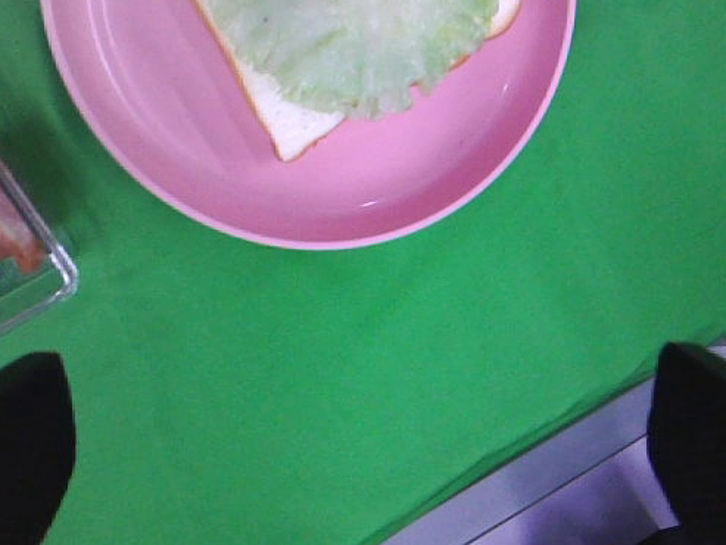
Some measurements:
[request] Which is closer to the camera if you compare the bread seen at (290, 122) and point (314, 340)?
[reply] bread seen at (290, 122)
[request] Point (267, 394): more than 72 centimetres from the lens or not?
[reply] No.
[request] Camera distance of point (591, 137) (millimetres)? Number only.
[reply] 347
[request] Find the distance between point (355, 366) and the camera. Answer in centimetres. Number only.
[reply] 35.4
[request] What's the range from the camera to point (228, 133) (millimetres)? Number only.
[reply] 309
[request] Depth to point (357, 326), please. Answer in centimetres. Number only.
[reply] 34.9
